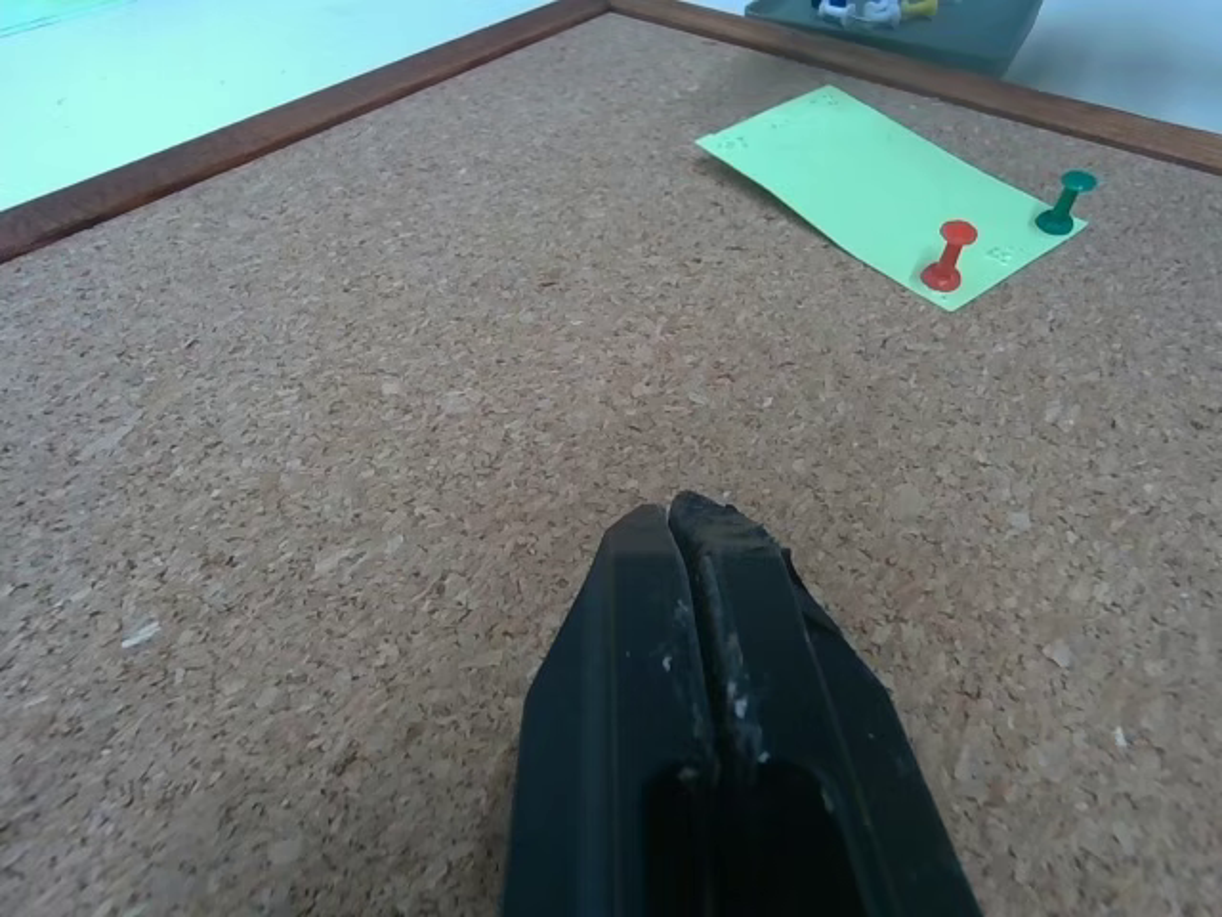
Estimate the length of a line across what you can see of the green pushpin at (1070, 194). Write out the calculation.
Physical size ≈ 1.5 cm
Edges: (1049, 234), (1082, 172)
Apparent size = sqrt((1082 - 1049)^2 + (234 - 172)^2) = 70 px
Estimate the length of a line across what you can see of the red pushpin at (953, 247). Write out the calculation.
Physical size ≈ 1.4 cm
Edges: (935, 291), (965, 222)
Apparent size = sqrt((965 - 935)^2 + (291 - 222)^2) = 75 px
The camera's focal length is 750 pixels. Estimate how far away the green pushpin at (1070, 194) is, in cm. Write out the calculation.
Distance = focal length * physical size / apparent size = 750 * 1.5 / 70 = 16.1 cm
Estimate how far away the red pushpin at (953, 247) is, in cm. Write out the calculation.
Distance = focal length * physical size / apparent size = 750 * 1.4 / 75 = 14.0 cm
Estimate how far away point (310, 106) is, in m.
0.206
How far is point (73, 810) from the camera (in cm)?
8.5
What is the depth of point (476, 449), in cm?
12.2
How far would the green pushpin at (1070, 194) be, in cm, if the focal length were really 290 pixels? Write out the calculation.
Distance = focal length * physical size / apparent size = 290 * 1.5 / 70 = 6.2 cm
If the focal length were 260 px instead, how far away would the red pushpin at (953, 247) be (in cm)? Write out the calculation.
Distance = focal length * physical size / apparent size = 260 * 1.4 / 75 = 4.9 cm
